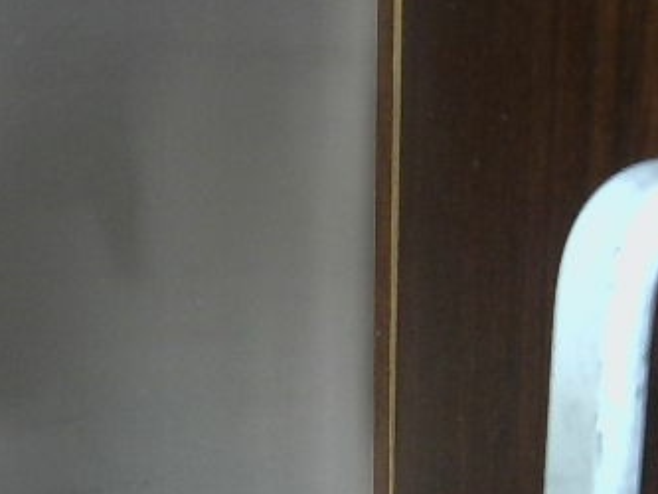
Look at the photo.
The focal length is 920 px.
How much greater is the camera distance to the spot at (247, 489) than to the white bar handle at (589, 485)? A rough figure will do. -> Around 15 cm, I think.
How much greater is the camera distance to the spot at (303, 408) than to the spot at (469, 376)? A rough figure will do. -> Around 5 cm, I think.
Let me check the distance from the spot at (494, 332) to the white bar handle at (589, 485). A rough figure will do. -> It comes to 9 cm.
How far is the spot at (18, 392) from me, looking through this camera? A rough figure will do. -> It's 24 cm away.
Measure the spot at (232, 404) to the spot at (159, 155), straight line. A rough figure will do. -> ~7 cm
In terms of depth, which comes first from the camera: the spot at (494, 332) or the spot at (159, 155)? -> Going with the spot at (494, 332).
